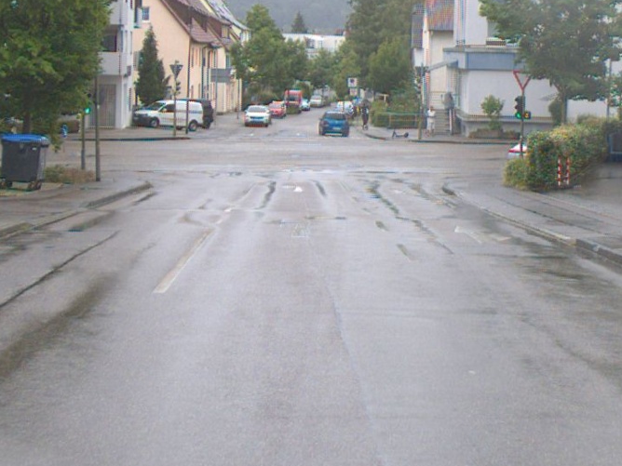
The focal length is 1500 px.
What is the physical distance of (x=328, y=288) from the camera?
51.0ft

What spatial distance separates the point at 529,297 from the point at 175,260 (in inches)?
194

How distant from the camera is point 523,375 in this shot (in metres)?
10.1

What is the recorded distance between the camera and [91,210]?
30.3 meters

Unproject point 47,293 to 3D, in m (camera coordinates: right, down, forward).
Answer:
(-2.53, 0.55, 14.61)

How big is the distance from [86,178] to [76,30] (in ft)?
15.8

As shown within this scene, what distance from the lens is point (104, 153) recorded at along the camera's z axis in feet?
156

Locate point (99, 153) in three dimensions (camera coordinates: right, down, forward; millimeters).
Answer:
(-6646, -2405, 47412)

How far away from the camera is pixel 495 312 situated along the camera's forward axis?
13692 millimetres

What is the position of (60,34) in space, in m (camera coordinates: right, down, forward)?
(-6.96, -5.25, 41.82)

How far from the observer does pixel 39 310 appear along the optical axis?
43.7ft

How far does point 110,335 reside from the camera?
11663mm

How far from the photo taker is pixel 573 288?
56.9 feet

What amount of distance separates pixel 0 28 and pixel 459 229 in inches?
826

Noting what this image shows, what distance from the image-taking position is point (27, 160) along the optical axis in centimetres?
3741
